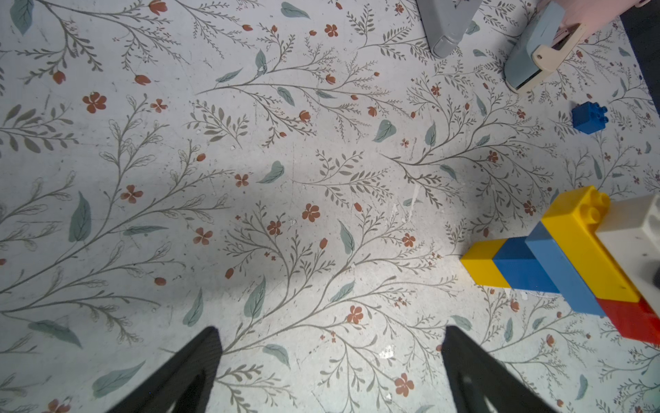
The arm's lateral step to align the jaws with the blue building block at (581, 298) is 18.1cm right.
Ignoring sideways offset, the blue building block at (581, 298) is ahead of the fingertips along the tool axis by 5.8cm.
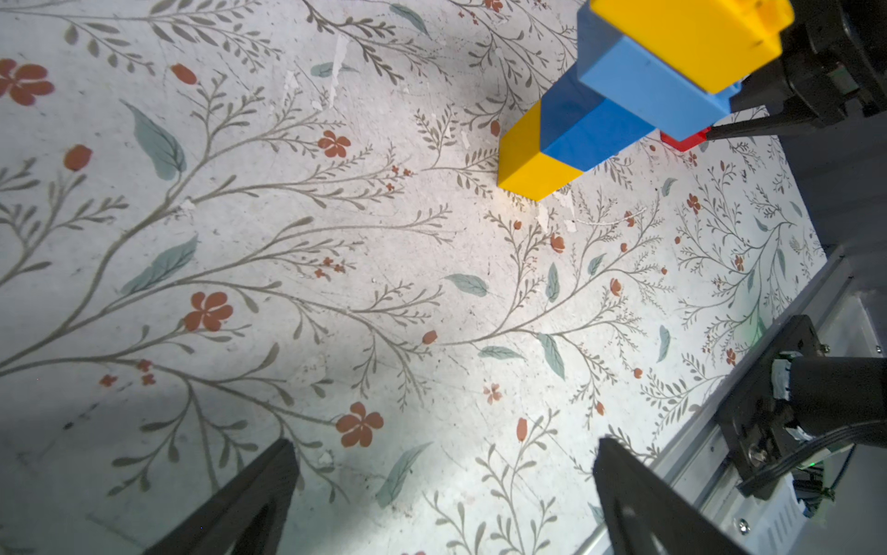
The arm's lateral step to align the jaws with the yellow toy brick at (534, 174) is 5.2cm right.
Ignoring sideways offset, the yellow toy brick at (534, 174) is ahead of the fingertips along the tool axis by 12.2cm.
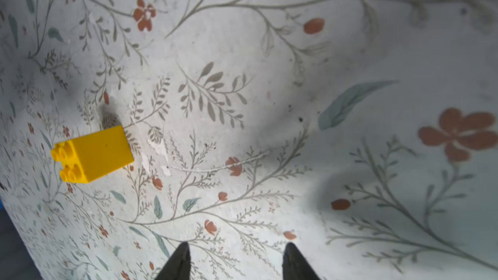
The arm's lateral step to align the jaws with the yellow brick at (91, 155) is 11.1cm left.
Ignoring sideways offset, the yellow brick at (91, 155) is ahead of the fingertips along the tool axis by 6.7cm.
